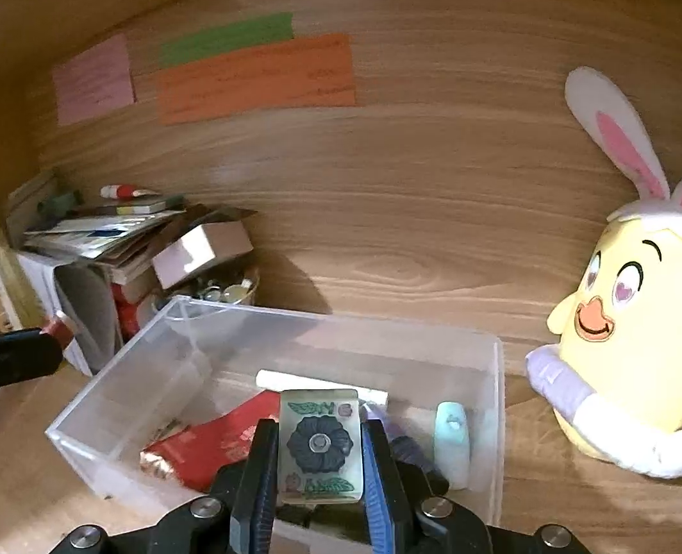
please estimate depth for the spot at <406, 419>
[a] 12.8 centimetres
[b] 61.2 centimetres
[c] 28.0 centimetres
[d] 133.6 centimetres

[c] 28.0 centimetres

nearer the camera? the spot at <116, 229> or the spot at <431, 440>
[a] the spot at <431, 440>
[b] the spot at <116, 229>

[a] the spot at <431, 440>

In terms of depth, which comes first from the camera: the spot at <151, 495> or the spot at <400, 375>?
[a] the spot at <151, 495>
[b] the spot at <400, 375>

[a] the spot at <151, 495>

